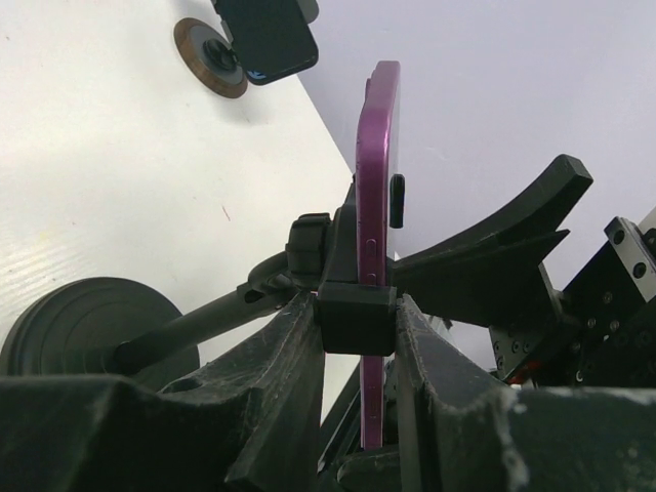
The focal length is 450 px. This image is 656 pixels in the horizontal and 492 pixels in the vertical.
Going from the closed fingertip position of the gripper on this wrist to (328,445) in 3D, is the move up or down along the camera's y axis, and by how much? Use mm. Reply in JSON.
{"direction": "down", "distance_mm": 166}

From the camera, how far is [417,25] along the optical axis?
61.4cm

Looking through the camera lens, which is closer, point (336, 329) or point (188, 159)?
point (336, 329)

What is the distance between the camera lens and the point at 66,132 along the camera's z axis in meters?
0.330

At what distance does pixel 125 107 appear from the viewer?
38.3 centimetres

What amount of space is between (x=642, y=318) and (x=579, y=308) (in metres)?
0.049

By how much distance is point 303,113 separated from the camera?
63.4 cm

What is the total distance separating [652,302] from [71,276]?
0.309m

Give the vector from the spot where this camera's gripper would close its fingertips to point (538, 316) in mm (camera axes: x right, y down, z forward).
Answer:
(87, 14, 48)

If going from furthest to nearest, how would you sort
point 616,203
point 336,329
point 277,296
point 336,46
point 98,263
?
point 336,46 → point 616,203 → point 98,263 → point 277,296 → point 336,329

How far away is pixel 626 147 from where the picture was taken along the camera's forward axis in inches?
21.97

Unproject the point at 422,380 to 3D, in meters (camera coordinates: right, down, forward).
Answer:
(0.017, 0.023, 0.076)

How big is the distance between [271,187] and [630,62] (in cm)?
47.9

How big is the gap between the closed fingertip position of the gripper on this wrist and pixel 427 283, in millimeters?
79

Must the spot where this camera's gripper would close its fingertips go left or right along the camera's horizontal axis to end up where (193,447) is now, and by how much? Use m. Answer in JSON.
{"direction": "left", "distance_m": 0.026}

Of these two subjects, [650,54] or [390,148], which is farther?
[650,54]

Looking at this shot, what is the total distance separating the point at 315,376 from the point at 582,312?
13.6cm

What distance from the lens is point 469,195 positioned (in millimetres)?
662

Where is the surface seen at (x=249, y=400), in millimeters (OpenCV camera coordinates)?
(-11, 22, 65)

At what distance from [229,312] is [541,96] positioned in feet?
1.789

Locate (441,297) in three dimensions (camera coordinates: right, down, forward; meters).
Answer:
(0.058, 0.026, 0.223)

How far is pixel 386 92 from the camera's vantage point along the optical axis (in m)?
0.119

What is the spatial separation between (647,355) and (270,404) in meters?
0.129

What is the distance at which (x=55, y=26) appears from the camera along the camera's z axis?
36.1 centimetres

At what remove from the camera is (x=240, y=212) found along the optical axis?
442mm

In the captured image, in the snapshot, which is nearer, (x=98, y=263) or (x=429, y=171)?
(x=98, y=263)

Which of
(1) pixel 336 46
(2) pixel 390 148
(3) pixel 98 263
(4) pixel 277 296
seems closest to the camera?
(2) pixel 390 148
